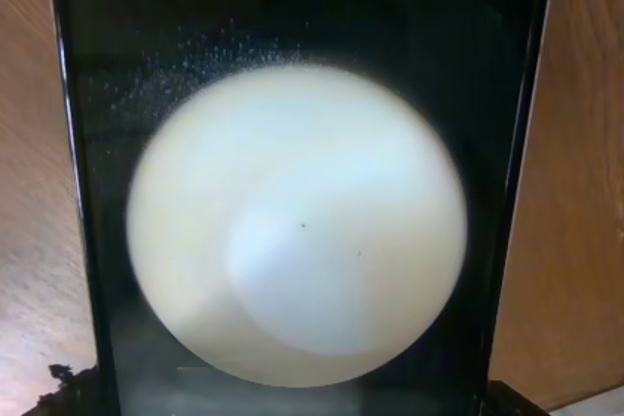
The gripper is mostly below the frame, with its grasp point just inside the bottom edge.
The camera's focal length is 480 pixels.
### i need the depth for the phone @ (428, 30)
About 7.1 centimeters

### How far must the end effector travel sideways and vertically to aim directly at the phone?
2.0 centimeters right, 6.8 centimeters up

